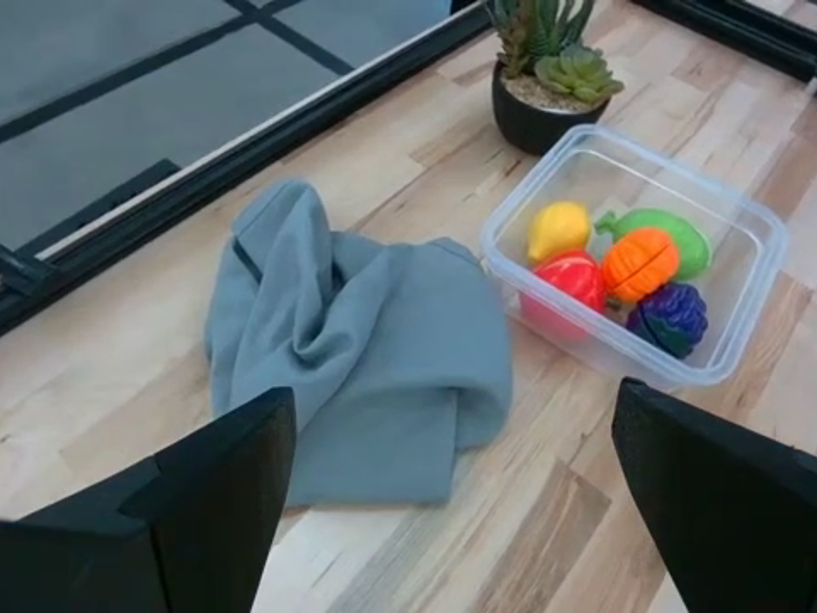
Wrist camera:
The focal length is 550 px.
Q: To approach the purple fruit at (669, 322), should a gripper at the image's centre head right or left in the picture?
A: right
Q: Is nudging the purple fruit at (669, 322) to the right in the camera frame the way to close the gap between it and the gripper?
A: no
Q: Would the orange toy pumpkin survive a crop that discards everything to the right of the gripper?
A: no
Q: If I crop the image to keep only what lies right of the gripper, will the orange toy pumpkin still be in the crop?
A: yes
